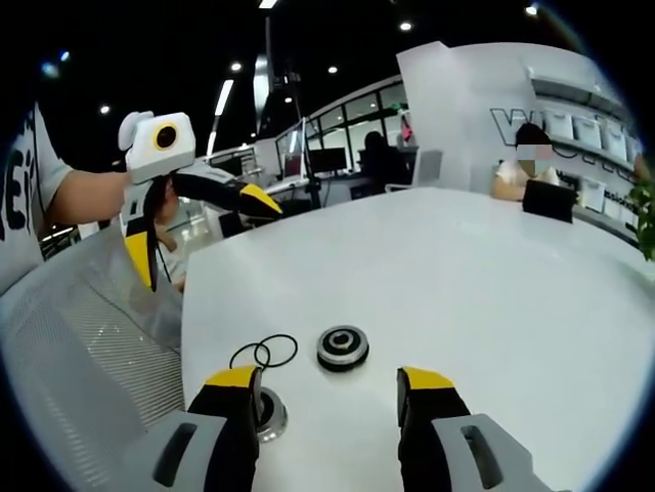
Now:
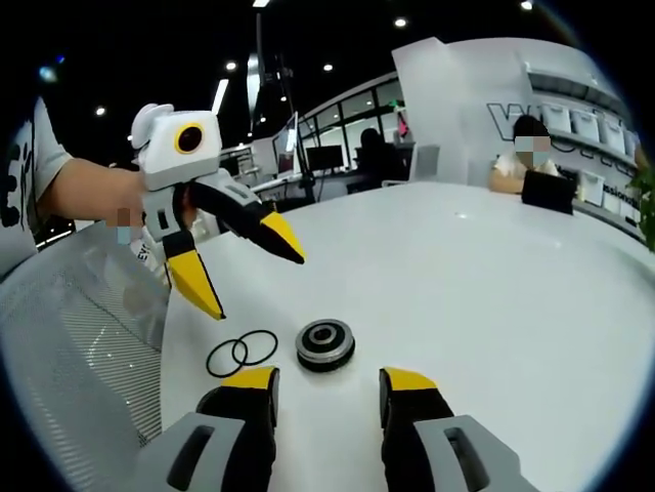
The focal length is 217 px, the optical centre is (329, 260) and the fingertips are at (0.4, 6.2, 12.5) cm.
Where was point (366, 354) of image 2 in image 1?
[378, 357]
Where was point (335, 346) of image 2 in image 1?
[352, 350]
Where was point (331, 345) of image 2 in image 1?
[348, 349]
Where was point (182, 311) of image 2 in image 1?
[198, 315]
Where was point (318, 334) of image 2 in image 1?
[337, 339]
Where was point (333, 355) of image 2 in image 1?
[350, 358]
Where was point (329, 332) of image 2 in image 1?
[346, 337]
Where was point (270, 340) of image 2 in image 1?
[291, 344]
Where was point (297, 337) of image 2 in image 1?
[317, 341]
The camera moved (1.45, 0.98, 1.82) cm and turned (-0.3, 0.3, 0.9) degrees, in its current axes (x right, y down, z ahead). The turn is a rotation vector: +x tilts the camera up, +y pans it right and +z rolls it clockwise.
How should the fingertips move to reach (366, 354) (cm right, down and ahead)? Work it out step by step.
In image 1: (378, 357)
Lens distortion: too large to triangulate
Depth ≈ 15.1 cm
Right of the camera ≈ 2.8 cm
Down from the camera ≈ 7.0 cm
Offset = (right, down, depth) - fingertips = (2.8, 7.0, 15.1) - (0.4, 6.2, 12.5) = (2.4, 0.8, 2.6) cm
Between the fingers? no
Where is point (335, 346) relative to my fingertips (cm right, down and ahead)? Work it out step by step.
In image 1: (352, 350)
Lens distortion: too large to triangulate
Depth ≈ 13.9 cm
Right of the camera ≈ 0.4 cm
Down from the camera ≈ 5.9 cm
Offset = (right, down, depth) - fingertips = (0.4, 5.9, 13.9) - (0.4, 6.2, 12.5) = (0.0, -0.3, 1.4) cm
Between the fingers? maybe
